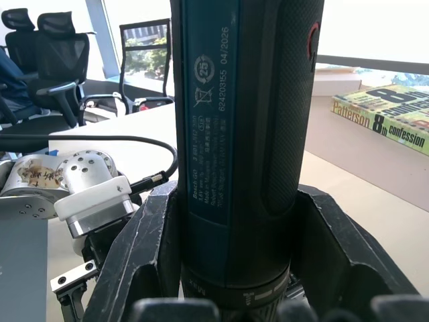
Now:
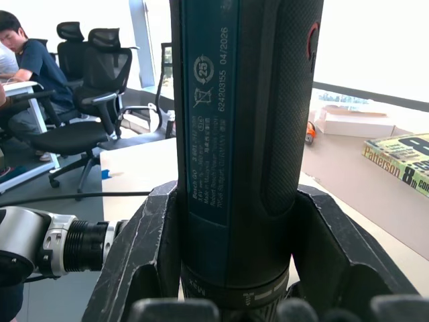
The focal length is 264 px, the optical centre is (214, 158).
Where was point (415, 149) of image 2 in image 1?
[383, 98]
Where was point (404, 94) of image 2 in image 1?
[368, 53]
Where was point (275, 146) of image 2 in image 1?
on the gripper
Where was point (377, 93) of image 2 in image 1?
[344, 57]
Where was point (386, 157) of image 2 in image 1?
[355, 108]
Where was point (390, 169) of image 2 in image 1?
[360, 120]
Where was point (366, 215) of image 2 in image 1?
[338, 165]
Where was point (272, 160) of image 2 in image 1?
on the gripper
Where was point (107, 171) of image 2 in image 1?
[56, 152]
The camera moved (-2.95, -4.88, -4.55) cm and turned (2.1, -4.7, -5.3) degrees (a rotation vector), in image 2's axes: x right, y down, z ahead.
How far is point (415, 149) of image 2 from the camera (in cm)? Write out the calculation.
In image 1: (383, 98)
Lens distortion: small
Without the rotation = (383, 98) rotated by (-2.1, 4.7, 5.3) degrees = (419, 123)
Shift in y = 123 - 149 = -26 px
Pixels from centre = 123 - 158 = -35 px
Depth = (focal length × move down - pixels from centre × move ahead) / shift = (264 × (-4.88) - (-35) × (-4.55)) / (-26) = (-1288.32 - 159.25) / (-26) = -1447.57 / (-26) = 55.7 cm
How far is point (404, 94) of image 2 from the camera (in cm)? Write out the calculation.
In image 1: (368, 53)
Lens distortion: small
Without the rotation = (368, 53) rotated by (-2.1, 4.7, 5.3) degrees = (405, 75)
Shift in y = 75 - 94 = -19 px
Pixels from centre = 75 - 158 = -83 px
Depth = (focal length × move down - pixels from centre × move ahead) / shift = (264 × (-4.88) - (-83) × (-4.55)) / (-19) = (-1288.32 - 377.65) / (-19) = -1665.97 / (-19) = 87.7 cm
